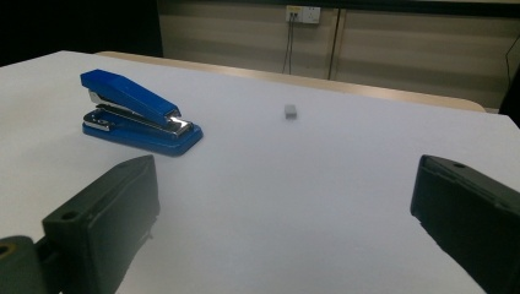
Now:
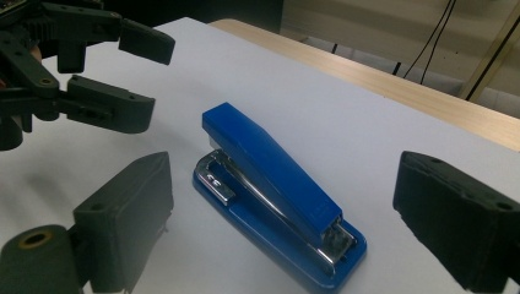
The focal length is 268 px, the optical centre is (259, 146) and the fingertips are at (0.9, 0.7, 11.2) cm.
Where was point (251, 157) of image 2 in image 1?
[115, 88]
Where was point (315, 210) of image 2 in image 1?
[158, 106]
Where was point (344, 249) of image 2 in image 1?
[183, 128]
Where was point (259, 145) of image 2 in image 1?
[121, 82]
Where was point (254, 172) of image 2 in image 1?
[118, 96]
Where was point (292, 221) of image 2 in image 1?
[148, 119]
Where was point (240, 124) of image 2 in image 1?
[108, 76]
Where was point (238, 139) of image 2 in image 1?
[106, 81]
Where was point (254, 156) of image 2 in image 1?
[118, 87]
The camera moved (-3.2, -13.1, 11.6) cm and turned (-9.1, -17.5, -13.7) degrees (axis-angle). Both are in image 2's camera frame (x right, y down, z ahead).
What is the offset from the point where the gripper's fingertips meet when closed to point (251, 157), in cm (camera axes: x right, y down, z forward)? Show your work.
Same point in image 1: (115, 88)
Lens distortion: small
Without the rotation = (115, 88) rotated by (9.1, 17.5, 13.7) degrees = (224, 28)
Parallax in y = 28 - 157 = -129 px
Pixels from centre = 28 - 146 = -118 px
Depth = (focal length * move down - pixels from centre * move ahead) / parallax = (268 * (-13.1) - (-118) * 11.6) / (-129) = (-3510.8 - (-1368.8)) / (-129) = -2142 / (-129) = 16.6 cm
Right of the camera = (x - centre x) * depth / focal length = (251 - 259) * 16.6 / 268 = -0.5 cm
Down from the camera = (y - centre y) * depth / focal length = (157 - 146) * 16.6 / 268 = 0.7 cm
Offset = (right, down, depth) - fingertips = (-0.5, 0.7, 16.6) - (0.9, 0.7, 11.2) = (-1.4, 0.0, 5.4) cm
Between the fingers? no
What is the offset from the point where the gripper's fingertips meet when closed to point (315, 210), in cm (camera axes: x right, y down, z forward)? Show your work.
Same point in image 1: (158, 106)
Lens distortion: small
Without the rotation = (158, 106) rotated by (9.1, 17.5, 13.7) degrees = (258, 52)
Parallax in y = 52 - 210 = -158 px
Pixels from centre = 52 - 146 = -94 px
Depth = (focal length * move down - pixels from centre * move ahead) / parallax = (268 * (-13.1) - (-94) * 11.6) / (-158) = (-3510.8 - (-1090.4)) / (-158) = -2420.4 / (-158) = 15.3 cm
Right of the camera = (x - centre x) * depth / focal length = (315 - 259) * 15.3 / 268 = 3.2 cm
Down from the camera = (y - centre y) * depth / focal length = (210 - 146) * 15.3 / 268 = 3.7 cm
Offset = (right, down, depth) - fingertips = (3.2, 3.7, 15.3) - (0.9, 0.7, 11.2) = (2.3, 3.0, 4.1) cm
Between the fingers? no
